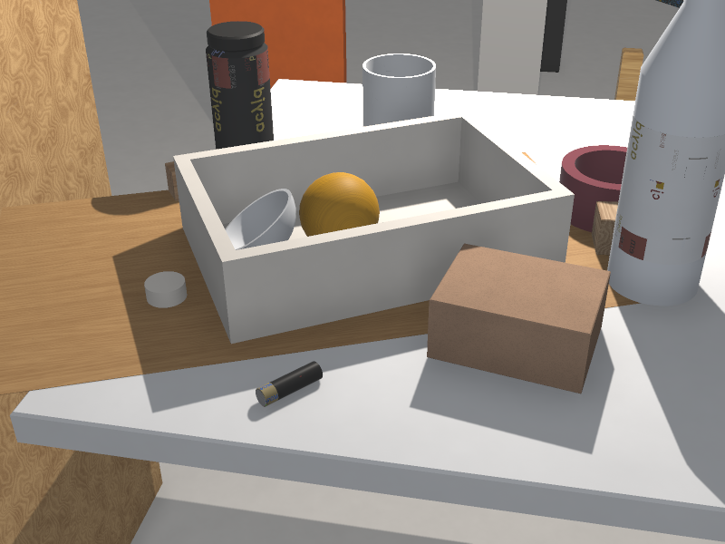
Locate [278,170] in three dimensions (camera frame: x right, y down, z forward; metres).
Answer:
(-0.080, -0.097, 0.839)

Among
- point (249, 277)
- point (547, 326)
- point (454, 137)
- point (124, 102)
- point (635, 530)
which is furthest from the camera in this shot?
point (124, 102)

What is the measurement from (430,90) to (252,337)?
0.35 metres

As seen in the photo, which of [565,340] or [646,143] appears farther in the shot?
[646,143]

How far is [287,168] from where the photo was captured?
84.1cm

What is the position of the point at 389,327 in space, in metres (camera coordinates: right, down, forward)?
(0.021, 0.045, 0.706)

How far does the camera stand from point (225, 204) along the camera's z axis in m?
0.84

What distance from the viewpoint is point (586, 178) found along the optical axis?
824 mm

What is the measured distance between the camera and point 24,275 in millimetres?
777

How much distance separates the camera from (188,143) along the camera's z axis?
3057 millimetres

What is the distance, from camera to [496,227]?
725 mm

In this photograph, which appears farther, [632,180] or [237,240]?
[237,240]

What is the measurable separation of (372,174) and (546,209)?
20.8cm

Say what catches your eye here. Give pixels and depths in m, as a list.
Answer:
- jar [239, 83]: 0.884 m
- bowl [262, 218]: 0.814 m

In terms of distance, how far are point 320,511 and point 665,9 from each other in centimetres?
366.2

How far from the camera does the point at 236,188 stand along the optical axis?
83.2 centimetres

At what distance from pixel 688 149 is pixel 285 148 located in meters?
0.36

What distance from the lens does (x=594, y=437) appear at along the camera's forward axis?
597 millimetres
